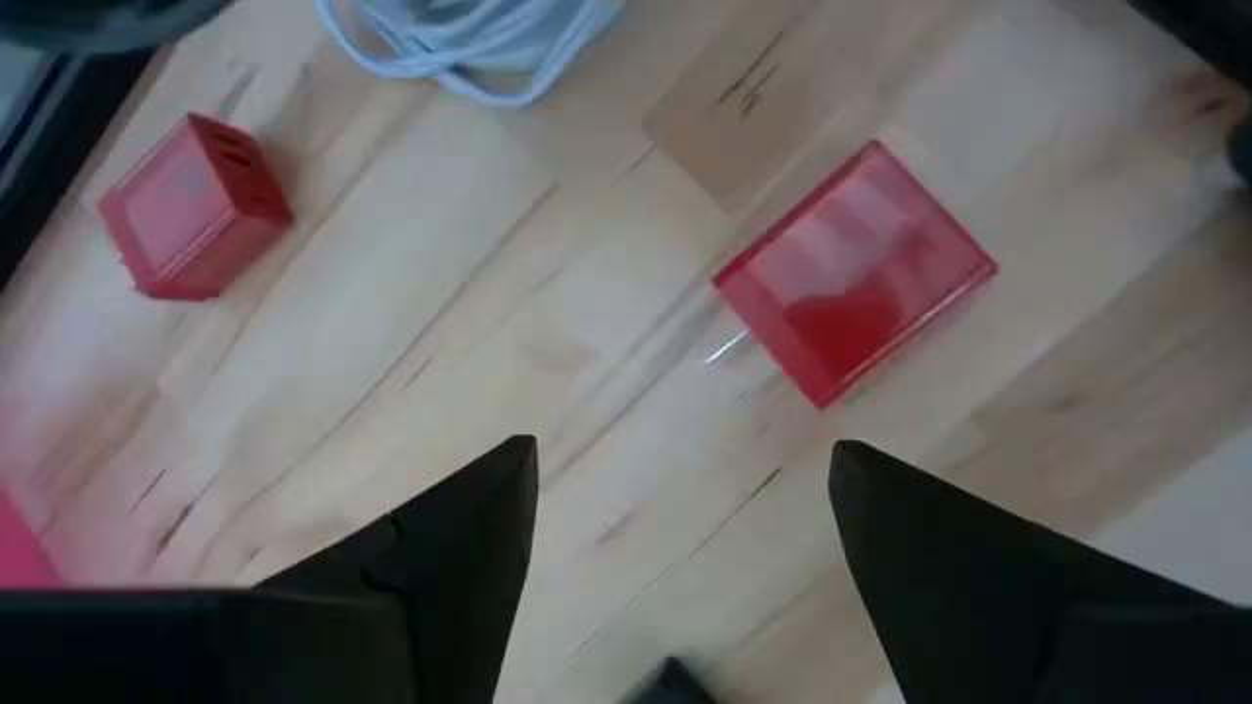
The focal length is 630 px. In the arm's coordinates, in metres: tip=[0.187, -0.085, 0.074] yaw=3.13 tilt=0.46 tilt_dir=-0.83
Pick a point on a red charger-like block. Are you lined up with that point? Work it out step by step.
Red charger-like block: pixel (198, 214)
Where the gripper would land: (757, 405)
Offset right in the picture ≈ -0.194 m
Offset up in the picture ≈ 0.065 m
Picture right, in the arm's axes = (cos(yaw), sin(yaw)) = (cos(3.13), sin(3.13)) = (-1.000, 0.012)
Picture up, in the arm's axes = (-sin(yaw), cos(yaw)) = (-0.012, -1.000)
Move = offset right * picture right + offset up * picture up = -0.194 * (-1.000, 0.012) + 0.065 * (-0.012, -1.000) = (0.193, -0.067) m
New position = tip + move = (0.187, -0.085) + (0.193, -0.067) = (0.380, -0.152) m
Distance to move = sqrt(0.193^2 + (-0.067)^2) = 0.204 m
Lined up (within 0.02 m)? 0.204 >= 0.02, so no
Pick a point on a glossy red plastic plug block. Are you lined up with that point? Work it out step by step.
Glossy red plastic plug block: pixel (867, 261)
Where the gripper would land: (757, 405)
Offset right in the picture ≈ 0.032 m
Offset up in the picture ≈ 0.041 m
Picture right, in the arm's axes = (cos(yaw), sin(yaw)) = (cos(3.13), sin(3.13)) = (-1.000, 0.012)
Picture up, in the arm's axes = (-sin(yaw), cos(yaw)) = (-0.012, -1.000)
Move = offset right * picture right + offset up * picture up = 0.032 * (-1.000, 0.012) + 0.041 * (-0.012, -1.000) = (-0.032, -0.041) m
New position = tip + move = (0.187, -0.085) + (-0.032, -0.041) = (0.155, -0.126) m
Distance to move = sqrt((-0.032)^2 + (-0.041)^2) = 0.052 m
Lined up (within 0.02 m)? 0.052 >= 0.02, so no
